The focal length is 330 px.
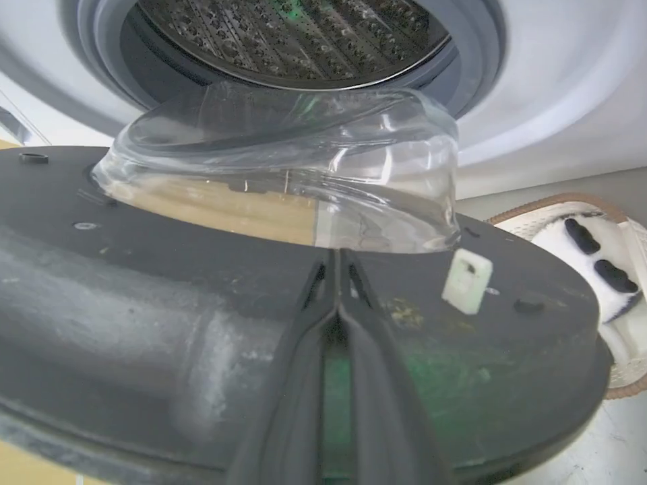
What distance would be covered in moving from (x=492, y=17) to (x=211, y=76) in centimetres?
31.4

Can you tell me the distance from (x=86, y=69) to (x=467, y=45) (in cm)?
30.3

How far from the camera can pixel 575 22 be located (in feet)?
0.635

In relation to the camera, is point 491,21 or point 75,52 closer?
point 491,21

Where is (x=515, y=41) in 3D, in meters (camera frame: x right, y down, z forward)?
(0.131, -0.138, 0.218)

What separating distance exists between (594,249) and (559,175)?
0.389 feet

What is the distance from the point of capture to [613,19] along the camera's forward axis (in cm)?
18.5

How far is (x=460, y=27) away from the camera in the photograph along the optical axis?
207 millimetres

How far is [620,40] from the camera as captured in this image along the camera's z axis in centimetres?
19.6

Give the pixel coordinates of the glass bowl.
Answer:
(278, 168)

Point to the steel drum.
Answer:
(292, 34)

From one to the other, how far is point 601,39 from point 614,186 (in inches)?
14.29

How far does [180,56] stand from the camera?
1.169 ft

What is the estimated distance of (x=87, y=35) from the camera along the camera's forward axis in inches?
8.94

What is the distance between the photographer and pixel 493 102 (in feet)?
0.974

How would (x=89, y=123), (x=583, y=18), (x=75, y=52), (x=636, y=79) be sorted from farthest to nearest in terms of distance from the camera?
(x=89, y=123), (x=75, y=52), (x=636, y=79), (x=583, y=18)

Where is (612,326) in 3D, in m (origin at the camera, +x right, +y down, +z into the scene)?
(0.395, 0.115, 0.433)

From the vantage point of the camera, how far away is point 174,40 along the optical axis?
1.148 feet

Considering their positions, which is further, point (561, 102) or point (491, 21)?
point (561, 102)
